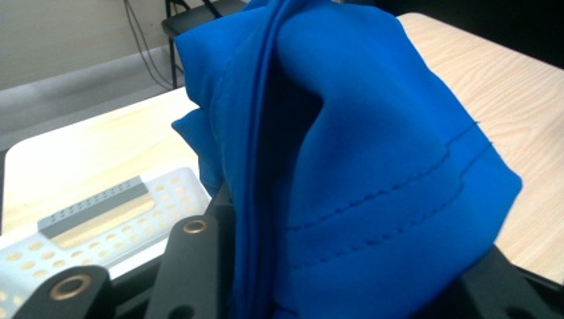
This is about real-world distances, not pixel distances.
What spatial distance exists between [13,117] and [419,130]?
1.94m

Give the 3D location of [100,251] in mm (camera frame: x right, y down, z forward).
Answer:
(-164, 83, 259)

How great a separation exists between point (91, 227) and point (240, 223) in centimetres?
22.8

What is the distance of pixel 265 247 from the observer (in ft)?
0.24

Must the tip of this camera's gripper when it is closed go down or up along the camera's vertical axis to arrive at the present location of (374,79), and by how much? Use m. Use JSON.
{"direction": "up", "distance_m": 0.024}

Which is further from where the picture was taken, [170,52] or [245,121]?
[170,52]

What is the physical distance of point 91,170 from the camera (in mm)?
354

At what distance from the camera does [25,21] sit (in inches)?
42.70

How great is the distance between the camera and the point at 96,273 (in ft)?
0.20

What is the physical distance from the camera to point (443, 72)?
48.5 centimetres

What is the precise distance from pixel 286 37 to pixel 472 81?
51.6 cm

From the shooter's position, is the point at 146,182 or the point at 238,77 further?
the point at 146,182

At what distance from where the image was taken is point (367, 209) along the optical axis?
58 mm

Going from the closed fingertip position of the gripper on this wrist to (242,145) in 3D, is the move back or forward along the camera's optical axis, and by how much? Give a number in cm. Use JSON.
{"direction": "back", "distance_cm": 4.1}

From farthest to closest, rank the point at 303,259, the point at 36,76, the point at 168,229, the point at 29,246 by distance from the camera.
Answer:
1. the point at 36,76
2. the point at 168,229
3. the point at 29,246
4. the point at 303,259

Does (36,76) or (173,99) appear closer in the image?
(173,99)

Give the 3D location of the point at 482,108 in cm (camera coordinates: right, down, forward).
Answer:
(29.4, -7.6, 42.2)

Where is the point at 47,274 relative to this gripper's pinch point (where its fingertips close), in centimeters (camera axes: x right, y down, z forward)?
(-20.7, 8.9, 12.7)

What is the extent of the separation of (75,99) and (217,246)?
181.3 cm

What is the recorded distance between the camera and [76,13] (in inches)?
45.13

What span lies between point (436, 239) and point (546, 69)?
619mm

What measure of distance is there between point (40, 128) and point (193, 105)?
54.43 inches

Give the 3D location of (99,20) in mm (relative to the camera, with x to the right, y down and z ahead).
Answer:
(-768, -583, 1198)

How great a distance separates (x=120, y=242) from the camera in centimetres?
26.5

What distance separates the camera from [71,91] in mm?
1535

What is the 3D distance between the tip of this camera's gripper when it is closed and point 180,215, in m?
0.21

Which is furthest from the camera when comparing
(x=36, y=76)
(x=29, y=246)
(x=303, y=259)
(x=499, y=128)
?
(x=36, y=76)
